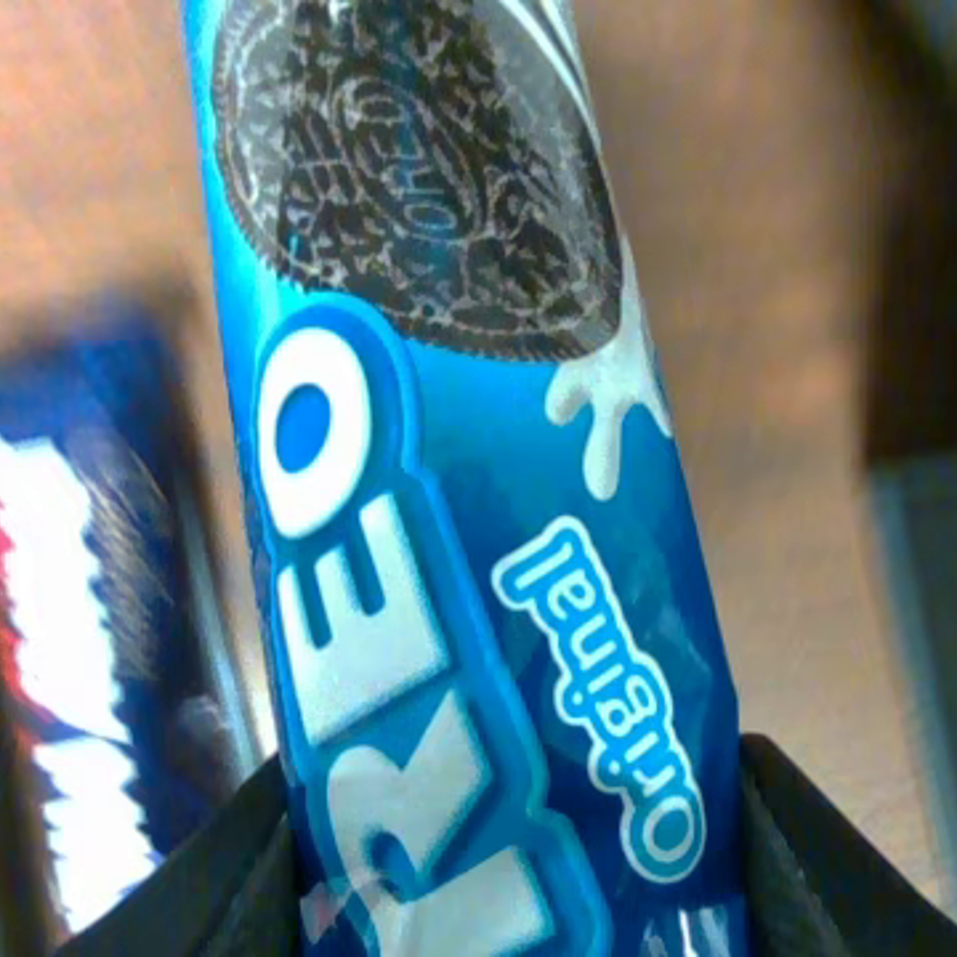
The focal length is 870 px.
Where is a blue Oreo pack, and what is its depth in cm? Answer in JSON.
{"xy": [506, 692], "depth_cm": 7.0}
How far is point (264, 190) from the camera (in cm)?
8.1
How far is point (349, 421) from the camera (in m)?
0.075
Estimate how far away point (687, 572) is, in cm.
7.9
